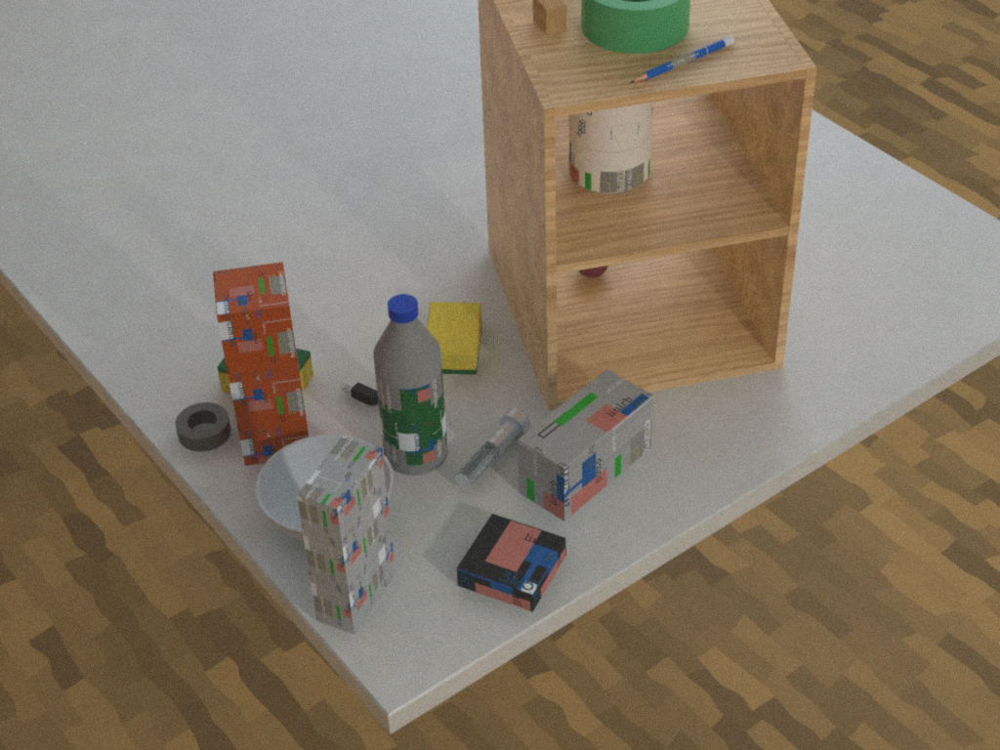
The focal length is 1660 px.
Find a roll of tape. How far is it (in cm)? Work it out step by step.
Location: (204, 437)
Edges: (176, 432), (228, 421)
Size in pixels = sqrt((228 - 176)^2 + (432 - 421)^2) = 53 px
Real size: about 5.6 cm
Distance = focal length * real size / size in pixels = 1660 * 5.6 / 53 = 175.4 cm
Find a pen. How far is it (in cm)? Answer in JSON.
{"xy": [685, 59], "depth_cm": 159.4}
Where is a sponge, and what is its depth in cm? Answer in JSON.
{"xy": [456, 335], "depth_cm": 185.6}
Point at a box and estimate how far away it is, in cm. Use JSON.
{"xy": [347, 533], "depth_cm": 150.0}
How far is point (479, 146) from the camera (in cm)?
218.8
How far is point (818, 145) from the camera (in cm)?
216.7
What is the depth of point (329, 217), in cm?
208.1
